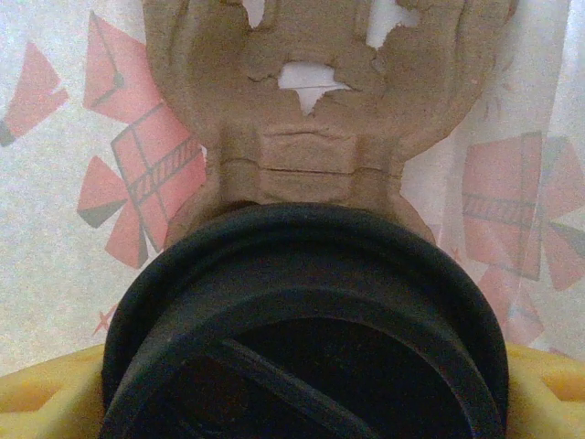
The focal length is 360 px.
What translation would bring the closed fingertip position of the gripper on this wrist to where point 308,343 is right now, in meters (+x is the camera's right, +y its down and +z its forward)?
(0.002, -0.011, -0.021)

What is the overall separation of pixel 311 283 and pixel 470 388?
3.4cm

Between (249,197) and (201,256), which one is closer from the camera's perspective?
(201,256)

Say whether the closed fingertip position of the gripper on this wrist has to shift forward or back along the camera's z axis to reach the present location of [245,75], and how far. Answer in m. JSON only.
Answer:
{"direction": "forward", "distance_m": 0.021}

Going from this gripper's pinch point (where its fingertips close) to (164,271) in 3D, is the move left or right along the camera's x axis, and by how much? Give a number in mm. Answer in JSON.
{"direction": "left", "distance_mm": 28}

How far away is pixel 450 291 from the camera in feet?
0.245

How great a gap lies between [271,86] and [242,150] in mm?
24

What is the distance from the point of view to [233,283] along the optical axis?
6.6 cm

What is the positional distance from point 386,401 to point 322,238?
36mm

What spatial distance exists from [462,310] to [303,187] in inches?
2.21

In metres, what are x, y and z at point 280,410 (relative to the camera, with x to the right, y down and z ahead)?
(-0.003, 0.039, 0.073)

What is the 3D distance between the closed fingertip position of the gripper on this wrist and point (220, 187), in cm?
5.5

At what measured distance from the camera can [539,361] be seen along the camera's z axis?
0.243ft

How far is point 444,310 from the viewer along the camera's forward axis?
0.249 feet

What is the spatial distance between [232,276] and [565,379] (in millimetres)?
69

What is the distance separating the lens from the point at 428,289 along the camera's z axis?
0.248 ft

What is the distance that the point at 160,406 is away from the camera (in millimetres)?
70

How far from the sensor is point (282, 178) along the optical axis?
0.110m

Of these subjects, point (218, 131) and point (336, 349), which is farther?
point (218, 131)

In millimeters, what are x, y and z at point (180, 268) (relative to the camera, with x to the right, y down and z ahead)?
(-24, 10, 75)

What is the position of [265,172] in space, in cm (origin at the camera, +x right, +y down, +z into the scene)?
(-0.9, -1.4, 11.1)

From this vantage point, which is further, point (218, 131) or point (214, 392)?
point (218, 131)

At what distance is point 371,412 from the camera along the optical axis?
73 mm

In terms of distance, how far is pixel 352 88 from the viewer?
11.5 cm
